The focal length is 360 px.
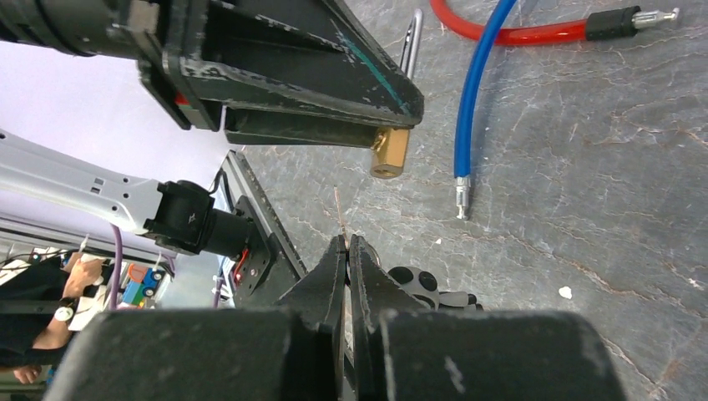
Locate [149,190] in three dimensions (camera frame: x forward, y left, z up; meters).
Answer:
(0.430, 0.244, 0.013)

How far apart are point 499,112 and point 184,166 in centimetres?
67.6

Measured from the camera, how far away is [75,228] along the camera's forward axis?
0.708 meters

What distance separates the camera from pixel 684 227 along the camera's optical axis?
175mm

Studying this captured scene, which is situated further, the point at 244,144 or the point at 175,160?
the point at 175,160

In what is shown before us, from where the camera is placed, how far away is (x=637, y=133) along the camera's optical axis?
20.3cm

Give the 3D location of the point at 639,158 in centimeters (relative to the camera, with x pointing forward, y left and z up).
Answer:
(19.8, -16.0, 2.4)

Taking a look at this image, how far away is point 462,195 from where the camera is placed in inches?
10.64

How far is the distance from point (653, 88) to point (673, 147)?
40 mm

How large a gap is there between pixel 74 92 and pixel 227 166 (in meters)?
0.284

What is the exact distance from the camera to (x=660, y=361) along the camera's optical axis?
6.52 inches

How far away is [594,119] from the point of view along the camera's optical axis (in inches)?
8.80

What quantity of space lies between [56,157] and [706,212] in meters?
0.524

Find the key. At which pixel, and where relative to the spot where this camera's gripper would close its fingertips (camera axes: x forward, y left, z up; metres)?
(339, 210), offset (0.245, 0.013, 0.007)

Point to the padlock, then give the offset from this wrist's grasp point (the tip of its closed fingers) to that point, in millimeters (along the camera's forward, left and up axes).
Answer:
[388, 154], offset (-10, -15, 35)

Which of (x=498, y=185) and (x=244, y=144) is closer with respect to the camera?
(x=244, y=144)

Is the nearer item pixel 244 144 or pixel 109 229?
pixel 244 144

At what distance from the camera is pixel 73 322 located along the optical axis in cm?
119.9

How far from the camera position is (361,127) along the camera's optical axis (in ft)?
0.500
